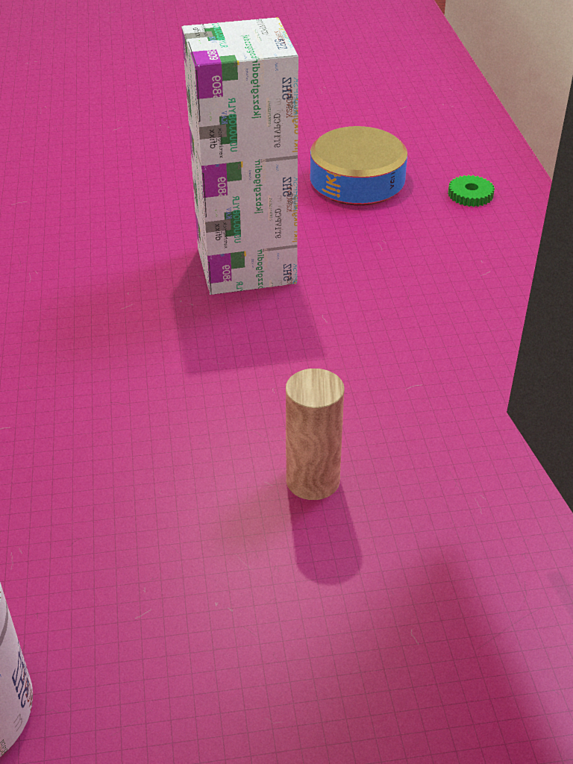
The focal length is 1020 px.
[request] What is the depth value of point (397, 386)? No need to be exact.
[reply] Somewhere near 71cm.
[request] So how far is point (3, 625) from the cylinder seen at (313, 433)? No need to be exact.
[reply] They're about 21cm apart.
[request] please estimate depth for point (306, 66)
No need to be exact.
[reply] It's roughly 109cm from the lens.
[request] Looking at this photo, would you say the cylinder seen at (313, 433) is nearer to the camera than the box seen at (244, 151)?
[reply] Yes
